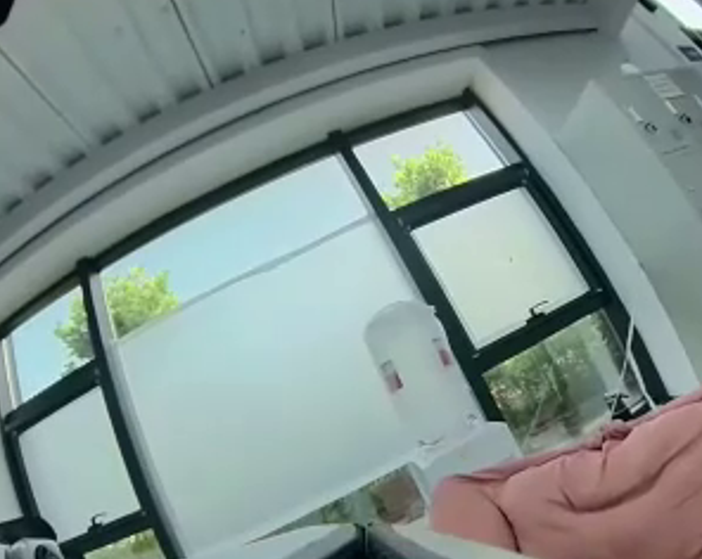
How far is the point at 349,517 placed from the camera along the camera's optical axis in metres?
1.53

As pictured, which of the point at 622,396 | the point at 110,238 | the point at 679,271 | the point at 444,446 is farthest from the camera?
the point at 110,238

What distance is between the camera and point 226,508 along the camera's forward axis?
4.958 ft

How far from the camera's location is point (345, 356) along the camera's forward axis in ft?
5.75

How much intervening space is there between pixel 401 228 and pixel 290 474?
140.1 cm

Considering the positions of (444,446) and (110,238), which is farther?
(110,238)

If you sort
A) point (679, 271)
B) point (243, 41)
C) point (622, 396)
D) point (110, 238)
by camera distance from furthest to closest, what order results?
point (110, 238) → point (243, 41) → point (622, 396) → point (679, 271)

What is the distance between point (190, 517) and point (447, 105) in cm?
293.1

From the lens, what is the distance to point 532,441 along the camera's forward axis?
1.62m

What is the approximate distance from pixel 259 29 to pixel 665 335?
257.9 cm

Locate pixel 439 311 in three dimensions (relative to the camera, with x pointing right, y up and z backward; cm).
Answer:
(44.8, -15.5, -176.6)

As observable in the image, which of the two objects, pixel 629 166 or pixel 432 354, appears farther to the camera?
pixel 629 166

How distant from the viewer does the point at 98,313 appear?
6.189ft

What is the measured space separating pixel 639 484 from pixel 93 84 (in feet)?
7.84

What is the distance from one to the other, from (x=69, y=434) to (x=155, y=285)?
1.02 metres

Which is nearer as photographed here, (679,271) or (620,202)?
(679,271)

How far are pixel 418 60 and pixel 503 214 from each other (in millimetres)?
1066

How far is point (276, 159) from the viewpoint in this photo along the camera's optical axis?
219.0 cm

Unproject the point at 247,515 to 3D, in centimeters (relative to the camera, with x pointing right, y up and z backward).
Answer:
(-53.0, -114.9, -149.7)

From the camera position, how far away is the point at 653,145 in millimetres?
1231

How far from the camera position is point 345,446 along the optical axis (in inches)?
62.97

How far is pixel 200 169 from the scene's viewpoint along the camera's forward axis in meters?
1.96

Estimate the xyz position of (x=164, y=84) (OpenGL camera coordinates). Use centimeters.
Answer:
(-97.4, 106.5, -174.1)
